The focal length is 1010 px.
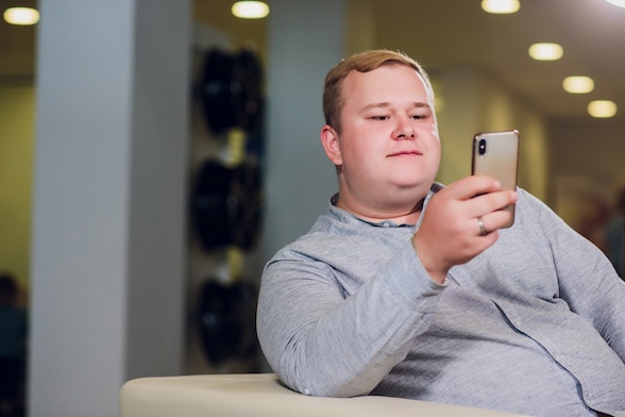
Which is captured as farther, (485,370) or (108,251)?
(108,251)

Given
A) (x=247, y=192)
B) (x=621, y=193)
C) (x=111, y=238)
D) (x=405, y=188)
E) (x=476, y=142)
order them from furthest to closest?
(x=621, y=193)
(x=247, y=192)
(x=111, y=238)
(x=405, y=188)
(x=476, y=142)

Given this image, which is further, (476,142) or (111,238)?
(111,238)

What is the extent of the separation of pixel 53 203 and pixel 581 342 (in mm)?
2841

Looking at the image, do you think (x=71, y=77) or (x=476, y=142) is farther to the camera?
(x=71, y=77)

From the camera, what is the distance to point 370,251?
167 centimetres

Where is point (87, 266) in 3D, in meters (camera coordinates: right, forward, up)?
(-0.89, 3.99, -0.23)

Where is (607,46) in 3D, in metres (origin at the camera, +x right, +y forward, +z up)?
(1.96, 6.68, 1.08)

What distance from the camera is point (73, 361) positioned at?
400cm

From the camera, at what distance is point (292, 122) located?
578 centimetres

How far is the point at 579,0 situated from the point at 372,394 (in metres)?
4.71

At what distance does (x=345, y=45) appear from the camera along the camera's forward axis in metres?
5.62

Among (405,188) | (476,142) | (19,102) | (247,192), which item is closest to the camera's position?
(476,142)

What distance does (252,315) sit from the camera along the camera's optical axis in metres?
5.42

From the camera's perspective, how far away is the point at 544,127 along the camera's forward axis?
745 cm

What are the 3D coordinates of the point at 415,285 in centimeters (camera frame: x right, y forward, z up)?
(13, 125, -10)

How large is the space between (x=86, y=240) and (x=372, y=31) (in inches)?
107

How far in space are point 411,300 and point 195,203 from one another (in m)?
3.66

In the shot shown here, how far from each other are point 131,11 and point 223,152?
4.55 ft

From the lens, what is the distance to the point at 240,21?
263 inches

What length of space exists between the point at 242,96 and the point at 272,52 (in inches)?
31.0

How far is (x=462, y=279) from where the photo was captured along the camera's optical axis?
170 centimetres

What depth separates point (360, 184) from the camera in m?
1.75
